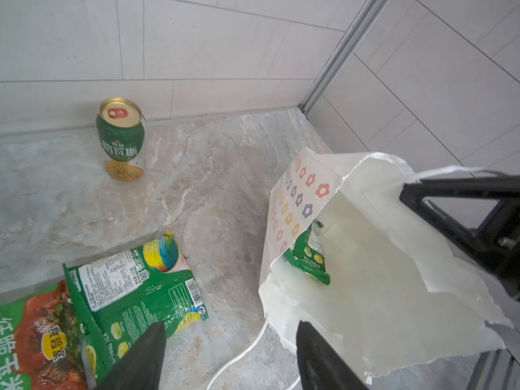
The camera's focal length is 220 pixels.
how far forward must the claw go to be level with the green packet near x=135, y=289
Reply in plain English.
The approach depth from the fingertips to the green packet near x=135, y=289 is about 5.8 in.

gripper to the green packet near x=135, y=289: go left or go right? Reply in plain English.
The green packet near x=135, y=289 lies to the gripper's left.

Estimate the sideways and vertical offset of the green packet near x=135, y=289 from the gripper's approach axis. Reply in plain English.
To line the gripper up with the green packet near x=135, y=289 in its own frame, it should move 4.7 in left and 5.0 in down.

